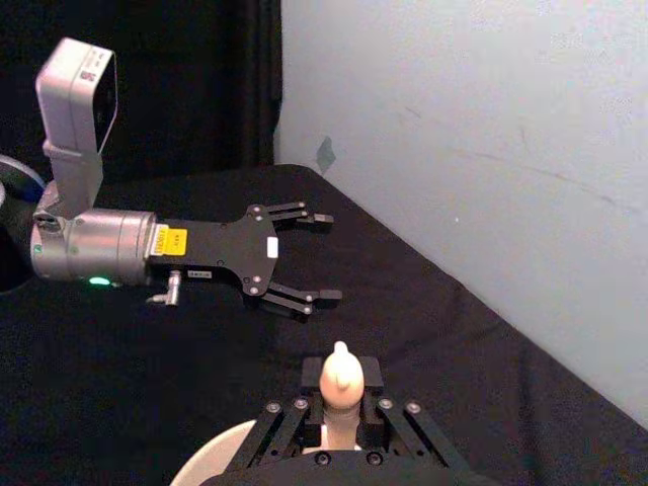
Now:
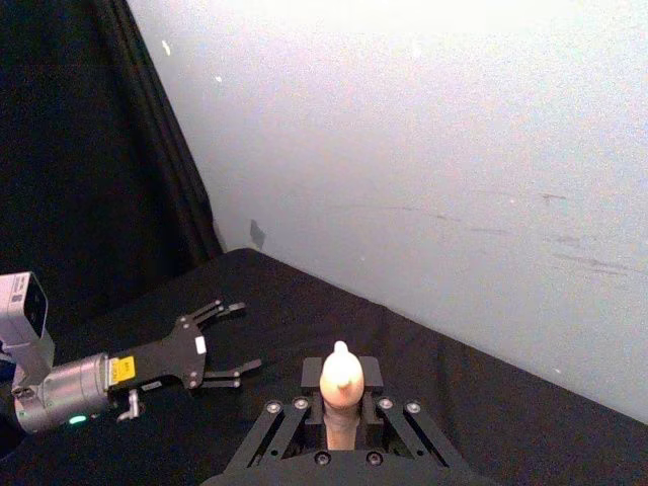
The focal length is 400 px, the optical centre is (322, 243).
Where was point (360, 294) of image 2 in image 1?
[432, 258]
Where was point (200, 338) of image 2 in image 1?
[274, 239]
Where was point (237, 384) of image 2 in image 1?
[307, 310]
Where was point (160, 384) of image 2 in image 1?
[210, 276]
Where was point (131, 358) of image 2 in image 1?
[184, 232]
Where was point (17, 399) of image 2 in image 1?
[37, 228]
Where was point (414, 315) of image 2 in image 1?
[495, 303]
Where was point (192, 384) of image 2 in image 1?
[253, 291]
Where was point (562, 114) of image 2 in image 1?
out of view
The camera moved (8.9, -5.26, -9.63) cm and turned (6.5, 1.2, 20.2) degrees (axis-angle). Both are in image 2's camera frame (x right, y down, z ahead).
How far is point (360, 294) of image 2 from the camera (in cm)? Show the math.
Same point in image 1: (432, 258)
Lens distortion: small
With the camera's turn undone = (432, 258) rotated by (-6.5, -1.2, -20.2) degrees = (430, 265)
Shift in x = 430 − 360 = 70 px
Pixels from centre = 430 − 322 = 108 px
Depth = (focal length × move right − pixels from centre × move ahead) ÷ shift = (400 × 8.9 − 108 × (-9.63)) ÷ 70 = (3560 − (-1040.04)) ÷ 70 = 4600.04 ÷ 70 = 65.7 cm
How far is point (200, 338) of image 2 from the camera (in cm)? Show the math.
Same point in image 1: (274, 239)
Lens distortion: small
With the camera's turn undone = (274, 239) rotated by (-6.5, -1.2, -20.2) degrees = (275, 302)
Shift in x = 275 − 200 = 75 px
Pixels from centre = 275 − 322 = -47 px
Depth = (focal length × move right − pixels from centre × move ahead) ÷ shift = (400 × 8.9 − (-47) × (-9.63)) ÷ 75 = (3560 − 452.61) ÷ 75 = 3107.39 ÷ 75 = 41.4 cm
